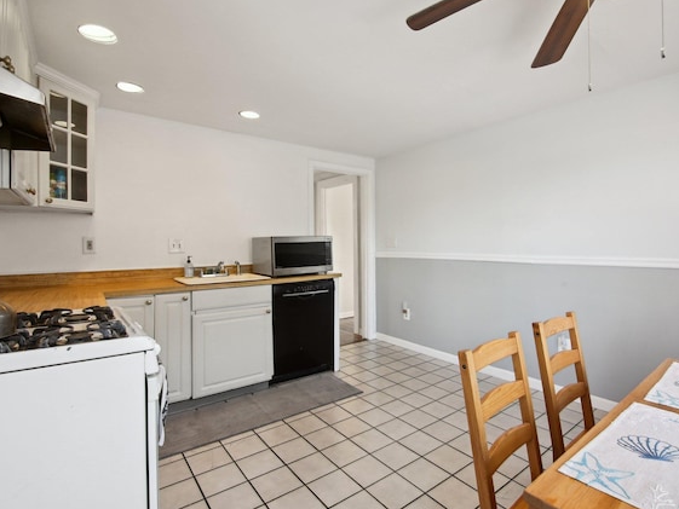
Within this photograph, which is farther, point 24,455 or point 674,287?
point 674,287

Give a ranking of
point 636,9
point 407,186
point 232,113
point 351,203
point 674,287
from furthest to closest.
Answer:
point 351,203 > point 407,186 > point 232,113 > point 674,287 > point 636,9

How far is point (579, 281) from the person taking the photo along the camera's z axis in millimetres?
2544

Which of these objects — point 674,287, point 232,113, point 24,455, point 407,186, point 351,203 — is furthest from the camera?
point 351,203

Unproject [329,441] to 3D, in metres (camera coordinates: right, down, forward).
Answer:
(-0.05, 1.10, 2.18)

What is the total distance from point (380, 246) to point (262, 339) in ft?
6.15

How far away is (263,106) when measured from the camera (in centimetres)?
271

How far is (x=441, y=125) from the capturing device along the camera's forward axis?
308 centimetres

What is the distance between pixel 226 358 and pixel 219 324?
0.26 meters

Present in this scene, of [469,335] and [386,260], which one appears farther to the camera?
[386,260]

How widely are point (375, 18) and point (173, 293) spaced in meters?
2.06

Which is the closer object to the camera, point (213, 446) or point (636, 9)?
point (636, 9)

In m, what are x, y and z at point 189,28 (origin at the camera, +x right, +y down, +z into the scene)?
(-0.69, -1.05, 1.75)

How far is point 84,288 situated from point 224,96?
1.59 meters

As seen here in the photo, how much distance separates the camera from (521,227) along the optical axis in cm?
288

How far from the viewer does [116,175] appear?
2.82 m

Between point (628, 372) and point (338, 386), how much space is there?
2.02m

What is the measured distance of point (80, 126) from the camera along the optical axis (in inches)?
92.8

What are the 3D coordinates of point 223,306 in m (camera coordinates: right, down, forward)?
(-0.84, 0.38, 2.75)

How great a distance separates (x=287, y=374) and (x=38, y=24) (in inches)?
103

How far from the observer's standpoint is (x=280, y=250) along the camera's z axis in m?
3.13

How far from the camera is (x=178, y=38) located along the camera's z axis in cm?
182

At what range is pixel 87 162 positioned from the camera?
7.83ft
